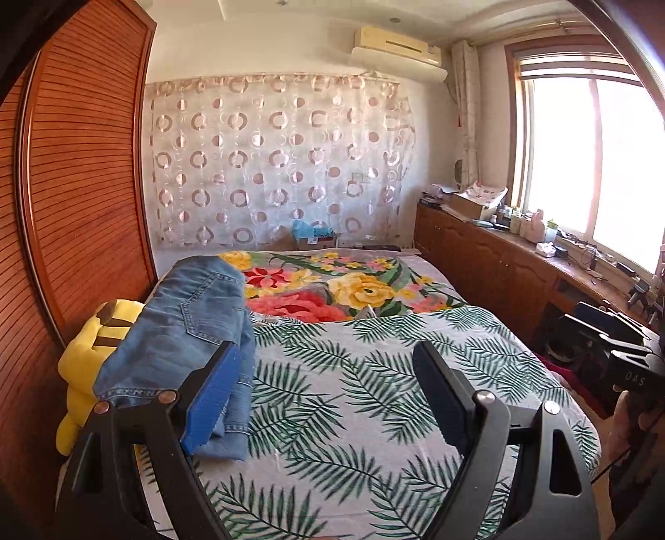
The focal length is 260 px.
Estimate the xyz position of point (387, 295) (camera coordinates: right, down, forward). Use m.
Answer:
(0.246, 0.068, 1.040)

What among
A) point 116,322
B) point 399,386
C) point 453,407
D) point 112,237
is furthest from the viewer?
point 112,237

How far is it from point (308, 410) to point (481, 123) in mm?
2316

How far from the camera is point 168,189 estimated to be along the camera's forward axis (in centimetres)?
157.6

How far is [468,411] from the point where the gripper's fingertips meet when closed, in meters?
0.079

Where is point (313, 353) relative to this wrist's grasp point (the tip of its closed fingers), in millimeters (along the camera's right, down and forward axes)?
(-21, 78, 252)

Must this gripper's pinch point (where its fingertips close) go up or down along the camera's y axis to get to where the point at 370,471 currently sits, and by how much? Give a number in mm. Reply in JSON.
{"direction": "down", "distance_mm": 166}

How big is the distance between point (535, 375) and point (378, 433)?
0.309 m

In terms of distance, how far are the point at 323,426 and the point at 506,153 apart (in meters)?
2.118

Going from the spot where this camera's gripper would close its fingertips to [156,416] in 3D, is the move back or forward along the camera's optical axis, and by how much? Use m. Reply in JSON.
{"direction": "back", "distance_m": 0.070}

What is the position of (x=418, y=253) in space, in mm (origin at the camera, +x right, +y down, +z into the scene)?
(768, -218, 2076)

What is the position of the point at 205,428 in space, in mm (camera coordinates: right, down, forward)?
(-43, 53, 73)

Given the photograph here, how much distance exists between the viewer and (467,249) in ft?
5.169

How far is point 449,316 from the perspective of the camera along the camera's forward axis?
48.7cm

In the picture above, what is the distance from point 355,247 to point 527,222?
1.345 meters

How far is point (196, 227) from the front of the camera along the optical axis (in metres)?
1.759

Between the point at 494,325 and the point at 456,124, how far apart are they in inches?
86.01

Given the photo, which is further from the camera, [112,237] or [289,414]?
[112,237]

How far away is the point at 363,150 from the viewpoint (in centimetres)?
180.7

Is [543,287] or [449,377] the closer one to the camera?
[449,377]

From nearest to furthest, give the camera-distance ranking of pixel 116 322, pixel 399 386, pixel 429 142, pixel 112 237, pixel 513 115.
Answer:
pixel 399 386 < pixel 116 322 < pixel 112 237 < pixel 513 115 < pixel 429 142

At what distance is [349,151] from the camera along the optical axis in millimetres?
1794

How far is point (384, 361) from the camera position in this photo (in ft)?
1.220

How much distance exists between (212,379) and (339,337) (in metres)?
0.345

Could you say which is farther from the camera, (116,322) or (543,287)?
(543,287)

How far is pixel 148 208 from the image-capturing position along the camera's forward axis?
158.6 cm

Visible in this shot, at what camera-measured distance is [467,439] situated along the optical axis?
0.059 meters
